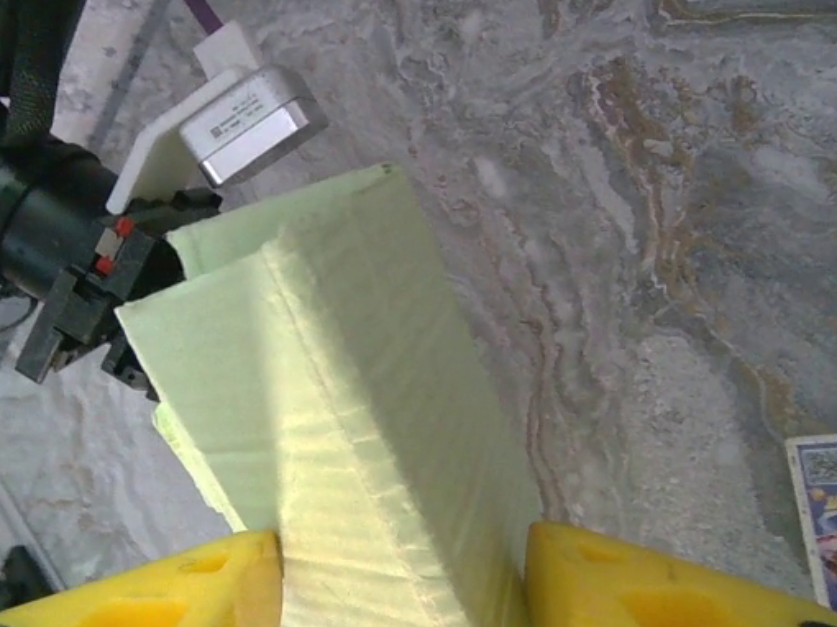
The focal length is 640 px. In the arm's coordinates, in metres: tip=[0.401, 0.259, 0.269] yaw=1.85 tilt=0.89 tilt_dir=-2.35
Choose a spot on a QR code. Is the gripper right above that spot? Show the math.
QR code: pixel (826, 468)
Where the gripper would land: (403, 556)
Gap right in the image: about 0.059 m
Gap up in the image: about 0.021 m
Image right, in the arm's axes = (cos(yaw), sin(yaw)) = (cos(1.85), sin(1.85)) = (-0.276, 0.961)
Image up, in the arm's axes = (-sin(yaw), cos(yaw)) = (-0.961, -0.276)
Move = gap right * image right + gap up * image up = 0.059 * (-0.276, 0.961) + 0.021 * (-0.961, -0.276) = (-0.036, 0.051) m
New position = tip + move = (0.401, 0.259) + (-0.036, 0.051) = (0.365, 0.310) m
Distance to move = sqrt((-0.036)^2 + 0.051^2) = 0.062 m
Lined up (within 0.02 m)? 0.062 >= 0.02, so no
